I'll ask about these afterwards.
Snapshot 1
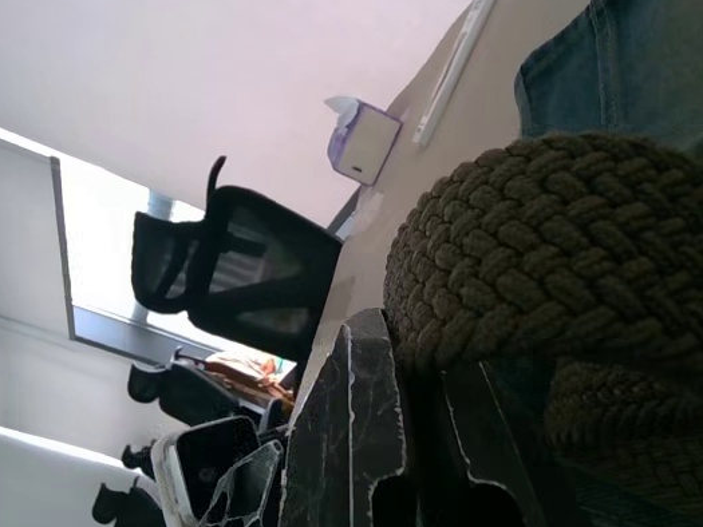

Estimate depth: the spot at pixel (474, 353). Somewhere near 6 centimeters.
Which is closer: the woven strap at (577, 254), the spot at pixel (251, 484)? Looks like the woven strap at (577, 254).
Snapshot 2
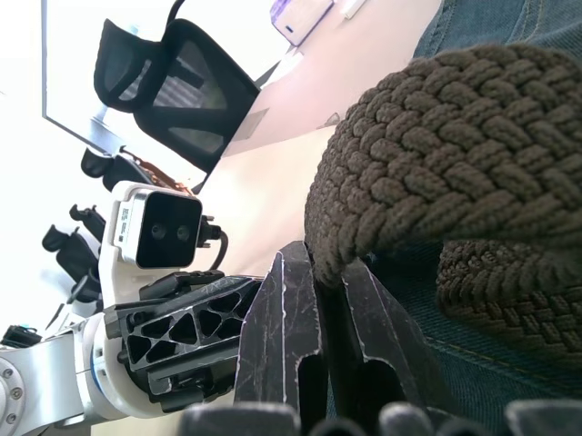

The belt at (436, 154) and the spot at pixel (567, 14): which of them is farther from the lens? The spot at pixel (567, 14) is further away.
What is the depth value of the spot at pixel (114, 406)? Around 16 centimeters.
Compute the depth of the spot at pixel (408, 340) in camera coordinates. Estimated at 6 centimeters.
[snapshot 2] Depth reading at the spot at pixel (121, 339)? About 16 centimeters from the camera.
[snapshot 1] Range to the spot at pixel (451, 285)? Roughly 7 centimeters from the viewpoint.
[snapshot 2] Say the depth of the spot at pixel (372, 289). Close to 7 centimeters.
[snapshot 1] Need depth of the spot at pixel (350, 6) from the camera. Somewhere near 85 centimeters.
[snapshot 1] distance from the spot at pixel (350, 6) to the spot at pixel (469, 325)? They're about 90 centimeters apart.
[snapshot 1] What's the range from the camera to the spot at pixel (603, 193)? Approximately 6 centimeters.
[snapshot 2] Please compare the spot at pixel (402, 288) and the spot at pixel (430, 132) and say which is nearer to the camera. It looks like the spot at pixel (430, 132) is nearer.
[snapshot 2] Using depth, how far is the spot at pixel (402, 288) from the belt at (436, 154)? Roughly 10 centimeters in a straight line.
